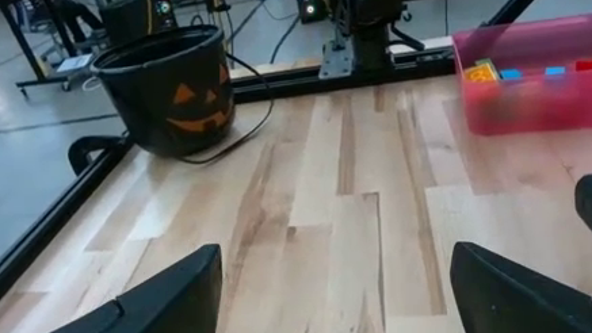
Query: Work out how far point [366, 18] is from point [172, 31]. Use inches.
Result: About 11.1 inches.
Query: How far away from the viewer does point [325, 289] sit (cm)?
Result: That's 34.2 centimetres.
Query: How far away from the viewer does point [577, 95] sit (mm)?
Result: Its depth is about 440 millimetres.
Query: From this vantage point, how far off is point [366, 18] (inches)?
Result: That's 24.3 inches.
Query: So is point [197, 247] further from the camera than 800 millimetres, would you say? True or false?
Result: False
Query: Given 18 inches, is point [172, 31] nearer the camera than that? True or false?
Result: False
